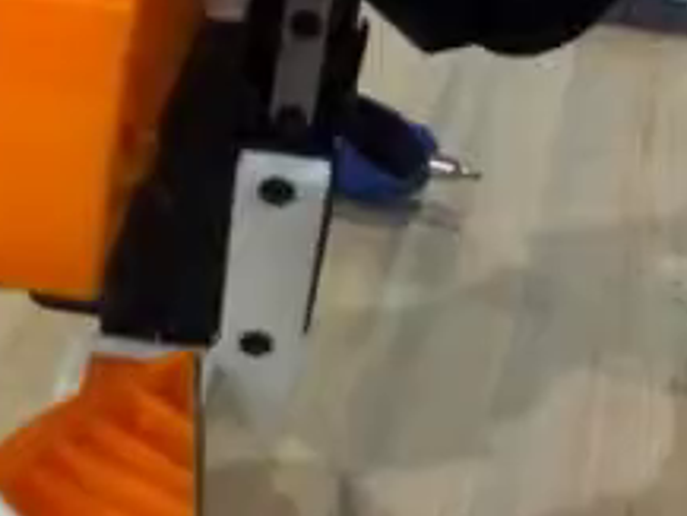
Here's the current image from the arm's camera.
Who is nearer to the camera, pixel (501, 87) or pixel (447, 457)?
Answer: Pixel (447, 457)
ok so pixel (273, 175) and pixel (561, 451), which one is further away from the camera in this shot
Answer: Pixel (561, 451)
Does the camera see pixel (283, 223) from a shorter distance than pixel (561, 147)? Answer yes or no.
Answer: Yes
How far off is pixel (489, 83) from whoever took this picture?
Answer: 716 millimeters
